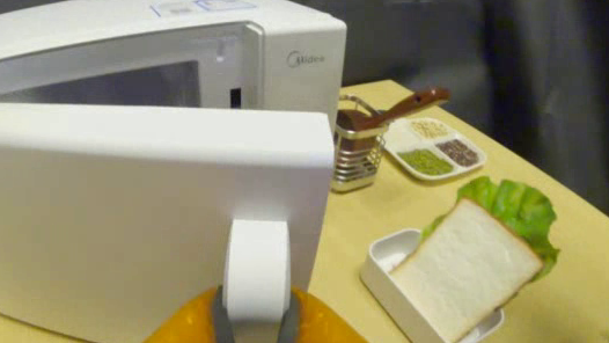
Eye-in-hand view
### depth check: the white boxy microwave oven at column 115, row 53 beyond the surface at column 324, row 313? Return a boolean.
True

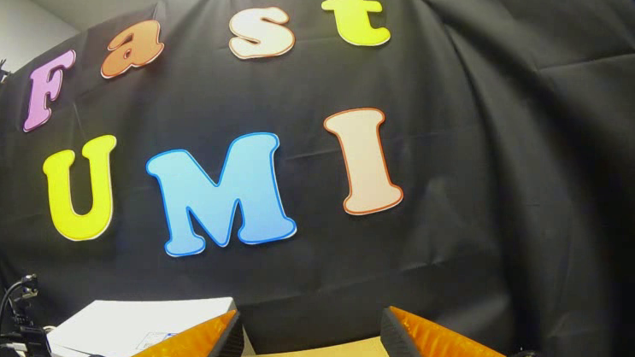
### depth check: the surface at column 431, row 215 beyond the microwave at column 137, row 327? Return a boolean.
True

